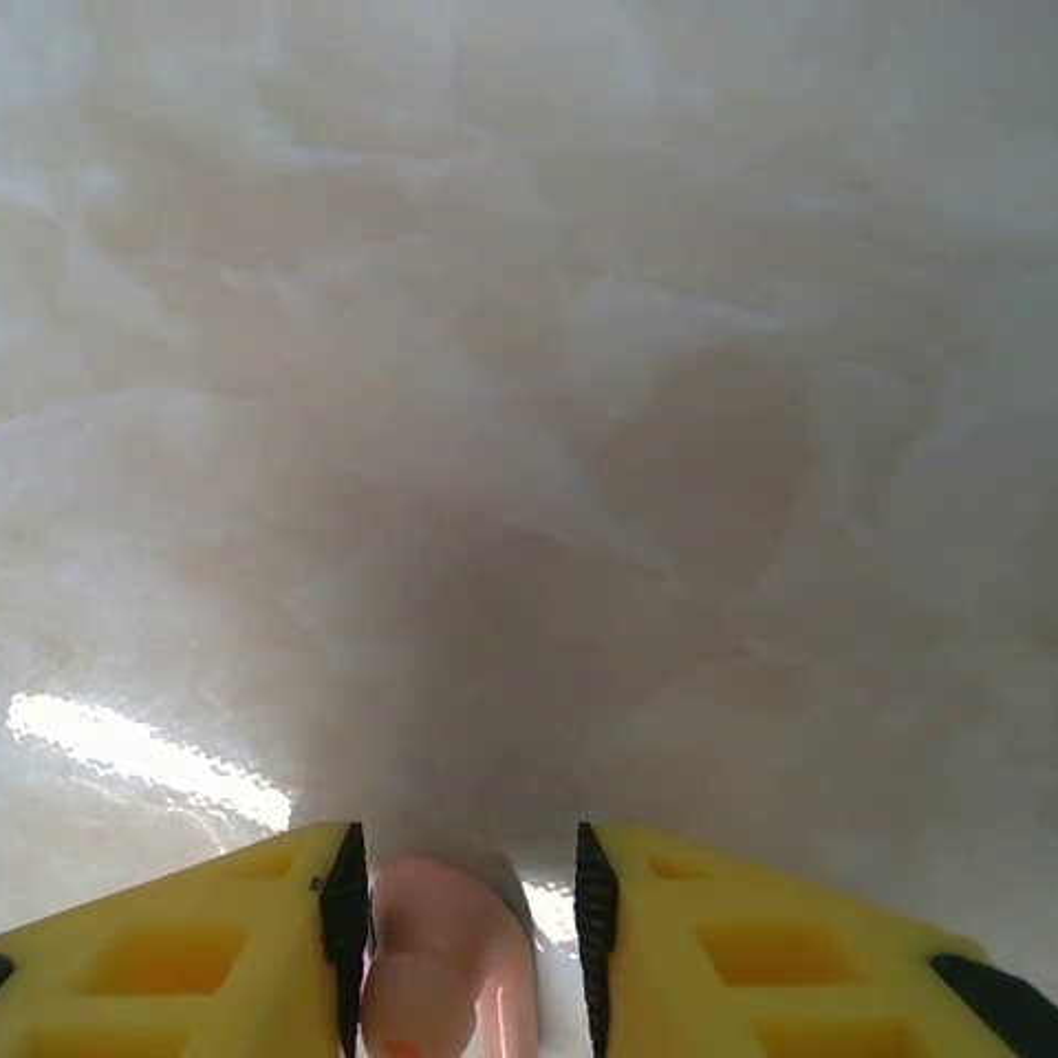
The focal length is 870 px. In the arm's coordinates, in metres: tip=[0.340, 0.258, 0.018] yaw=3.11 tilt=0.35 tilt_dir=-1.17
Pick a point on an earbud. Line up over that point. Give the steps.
Earbud: pixel (435, 981)
Spot straight below the gripper: (483, 828)
Offset right in the picture ≈ -0.003 m
Offset up in the picture ≈ -0.008 m
Picture right, in the arm's axes = (cos(yaw), sin(yaw)) = (cos(3.11), sin(3.11)) = (-1.000, 0.032)
Picture up, in the arm's axes = (-sin(yaw), cos(yaw)) = (-0.032, -1.000)
Move = offset right × picture right + offset up × picture up = -0.003 × (-1.000, 0.032) + (-0.008) × (-0.032, -1.000) = (0.003, 0.008) m
New position = tip + move = (0.340, 0.258) + (0.003, 0.008) = (0.343, 0.266) m
Distance to move = √(0.003² + 0.008²) = 0.009 m
Lined up already (within 0.02 m)? 0.009 < 0.02, so yes
